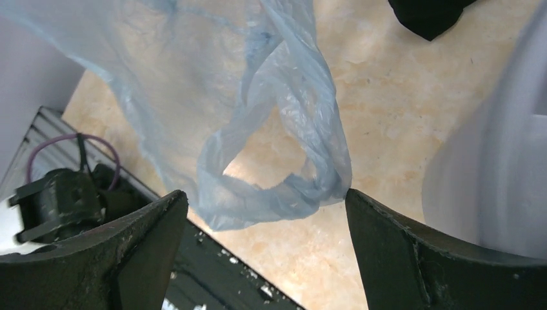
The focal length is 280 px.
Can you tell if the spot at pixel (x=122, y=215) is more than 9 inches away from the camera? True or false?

True.

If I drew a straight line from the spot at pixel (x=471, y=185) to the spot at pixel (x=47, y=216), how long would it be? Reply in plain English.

Going straight from the spot at pixel (x=471, y=185) to the spot at pixel (x=47, y=216) covers 18.9 inches.

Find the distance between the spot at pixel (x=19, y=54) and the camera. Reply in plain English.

The distance from the camera to the spot at pixel (x=19, y=54) comes out to 19.2 inches.

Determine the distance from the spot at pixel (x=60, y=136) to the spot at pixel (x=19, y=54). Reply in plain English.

Taking depth into account, the spot at pixel (x=60, y=136) and the spot at pixel (x=19, y=54) are 6.2 inches apart.

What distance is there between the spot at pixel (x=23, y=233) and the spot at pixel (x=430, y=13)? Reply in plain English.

From the spot at pixel (x=23, y=233) to the spot at pixel (x=430, y=13) it is 19.9 inches.

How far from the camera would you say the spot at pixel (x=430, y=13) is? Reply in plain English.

Relative to the camera, the spot at pixel (x=430, y=13) sits at a depth of 11.7 inches.

